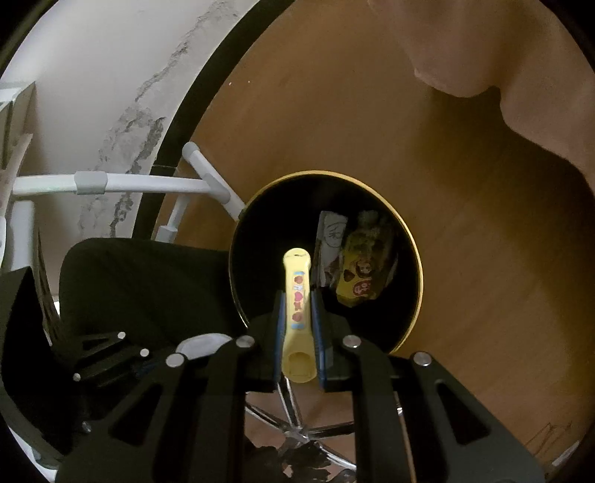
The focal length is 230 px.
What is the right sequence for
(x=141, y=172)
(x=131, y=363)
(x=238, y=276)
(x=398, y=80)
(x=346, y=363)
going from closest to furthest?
1. (x=346, y=363)
2. (x=131, y=363)
3. (x=238, y=276)
4. (x=398, y=80)
5. (x=141, y=172)

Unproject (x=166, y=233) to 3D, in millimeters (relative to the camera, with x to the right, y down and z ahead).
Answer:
(-405, -39, 607)

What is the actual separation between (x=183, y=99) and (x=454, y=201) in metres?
0.844

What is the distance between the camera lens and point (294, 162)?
52.3cm

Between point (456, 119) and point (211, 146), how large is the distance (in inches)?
27.53

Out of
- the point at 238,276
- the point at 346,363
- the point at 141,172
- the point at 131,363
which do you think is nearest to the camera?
the point at 346,363

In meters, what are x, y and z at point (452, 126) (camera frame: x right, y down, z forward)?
(0.301, -0.237, 0.329)

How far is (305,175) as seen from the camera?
24.3 centimetres

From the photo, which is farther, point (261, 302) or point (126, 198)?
point (126, 198)

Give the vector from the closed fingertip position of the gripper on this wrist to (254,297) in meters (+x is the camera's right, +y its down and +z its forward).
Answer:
(-0.067, 0.039, 0.192)

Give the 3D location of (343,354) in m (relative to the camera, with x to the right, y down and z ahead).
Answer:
(0.016, 0.040, 0.075)

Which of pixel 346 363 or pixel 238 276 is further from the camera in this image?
pixel 238 276

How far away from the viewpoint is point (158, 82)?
468 millimetres

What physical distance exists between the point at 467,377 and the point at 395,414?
0.511 metres

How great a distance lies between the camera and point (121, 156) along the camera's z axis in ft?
1.871

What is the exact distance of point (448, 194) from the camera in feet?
1.162

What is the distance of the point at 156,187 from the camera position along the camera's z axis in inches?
17.53

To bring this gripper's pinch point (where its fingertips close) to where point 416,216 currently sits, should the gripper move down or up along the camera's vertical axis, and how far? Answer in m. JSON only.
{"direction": "up", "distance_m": 0.094}

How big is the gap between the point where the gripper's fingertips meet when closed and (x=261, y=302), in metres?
0.210

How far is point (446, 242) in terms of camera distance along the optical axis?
36.5 centimetres

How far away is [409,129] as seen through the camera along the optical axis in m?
0.380

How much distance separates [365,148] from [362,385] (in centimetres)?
46.7

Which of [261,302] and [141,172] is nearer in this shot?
[261,302]

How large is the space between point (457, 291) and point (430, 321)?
8.2cm

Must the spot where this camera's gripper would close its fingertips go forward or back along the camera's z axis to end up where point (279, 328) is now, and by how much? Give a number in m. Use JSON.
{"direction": "back", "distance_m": 0.041}

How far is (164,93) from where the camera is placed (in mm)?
517

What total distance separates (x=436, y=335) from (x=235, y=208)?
586 mm
